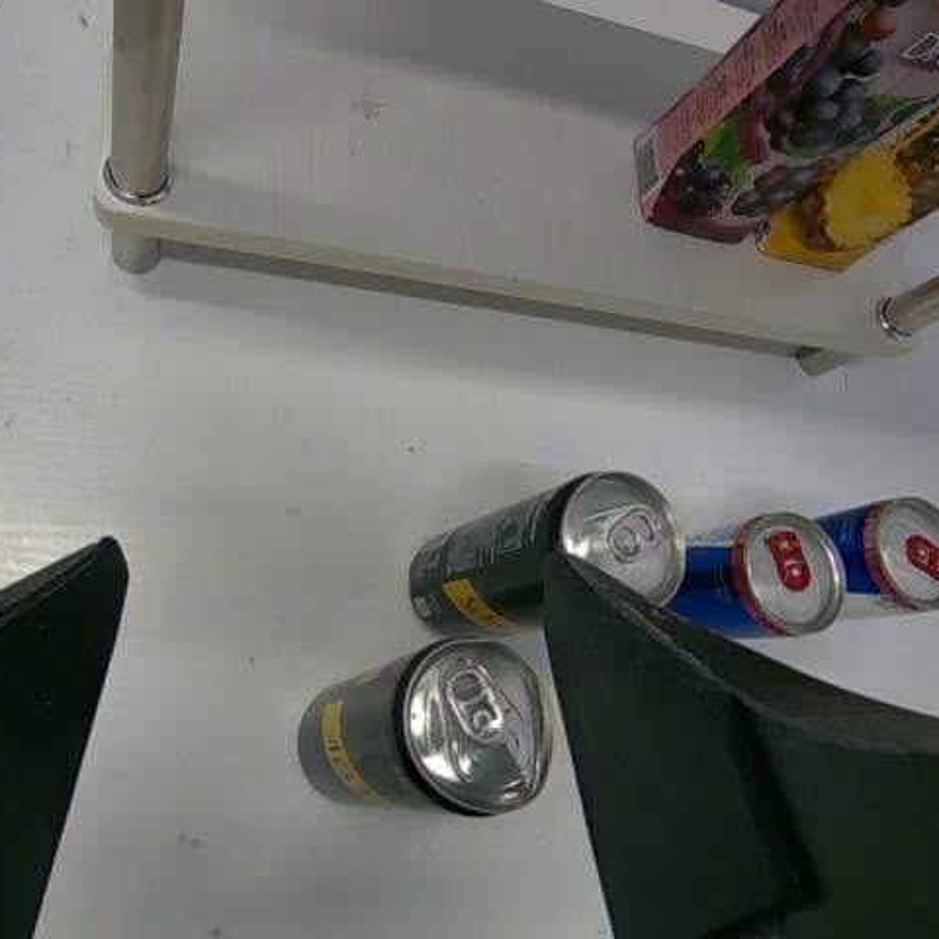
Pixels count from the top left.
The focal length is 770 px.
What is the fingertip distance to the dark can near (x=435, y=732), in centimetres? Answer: 11.6 cm.
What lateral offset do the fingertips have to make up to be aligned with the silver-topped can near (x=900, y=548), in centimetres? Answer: Right: 24.5 cm.
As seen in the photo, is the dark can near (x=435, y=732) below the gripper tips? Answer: Yes.
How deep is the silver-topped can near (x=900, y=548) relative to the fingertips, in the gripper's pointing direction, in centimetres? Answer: 11.1 cm.
